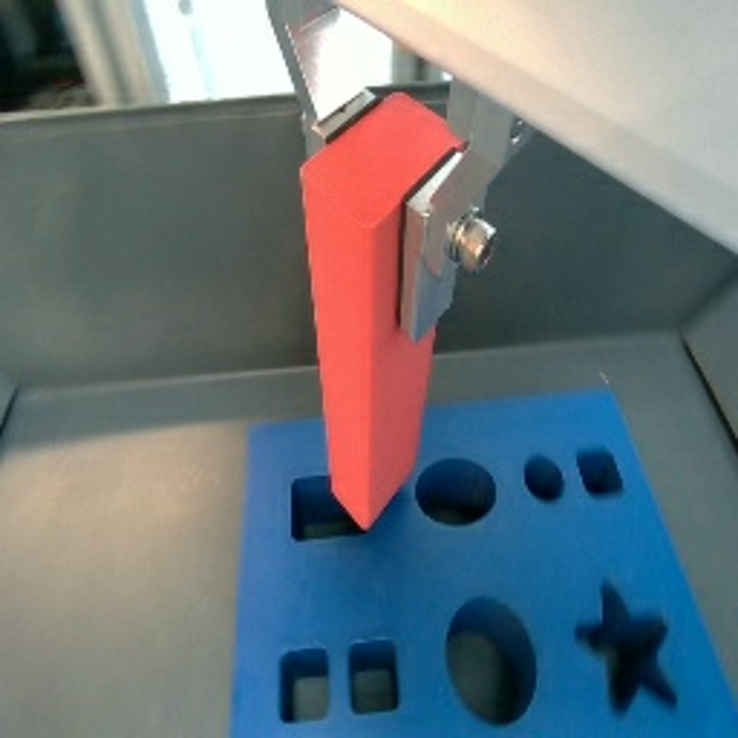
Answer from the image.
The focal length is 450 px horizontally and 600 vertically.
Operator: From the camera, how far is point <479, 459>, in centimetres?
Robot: 26.2 centimetres.
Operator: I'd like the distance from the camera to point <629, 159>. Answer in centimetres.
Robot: 6.8 centimetres.
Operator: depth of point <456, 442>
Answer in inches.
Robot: 10.5 inches.
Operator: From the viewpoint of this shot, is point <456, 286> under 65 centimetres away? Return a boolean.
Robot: True
